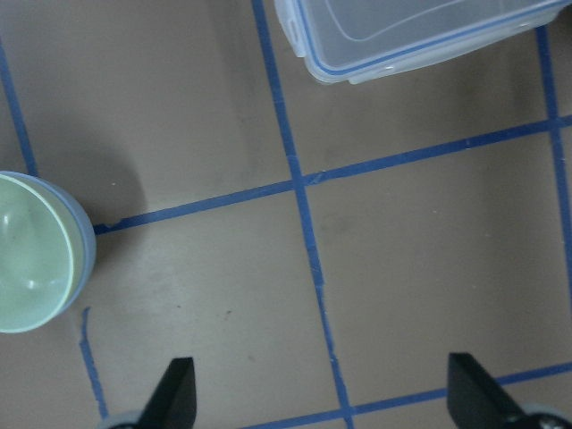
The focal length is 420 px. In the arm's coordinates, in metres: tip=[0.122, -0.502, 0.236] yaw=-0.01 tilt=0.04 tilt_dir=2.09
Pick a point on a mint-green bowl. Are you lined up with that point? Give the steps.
Mint-green bowl: pixel (46, 231)
Spot straight below the gripper: (306, 254)
Offset right in the image ≈ -0.248 m
Offset up in the image ≈ 0.028 m
Image right, in the arm's axes = (cos(yaw), sin(yaw)) = (cos(-0.01), sin(-0.01)) = (1.000, -0.010)
Image up, in the arm's axes = (-sin(yaw), cos(yaw)) = (0.010, 1.000)
Move = offset right · image right + offset up · image up = -0.248 · (1.000, -0.010) + 0.028 · (0.010, 1.000) = (-0.248, 0.030) m
Goal = tip + move = (0.122, -0.502) + (-0.248, 0.030) = (-0.126, -0.472) m
Distance to move = √((-0.248)² + 0.030²) = 0.250 m
Lined up (within 0.02 m)? 0.250 ≥ 0.02, so no
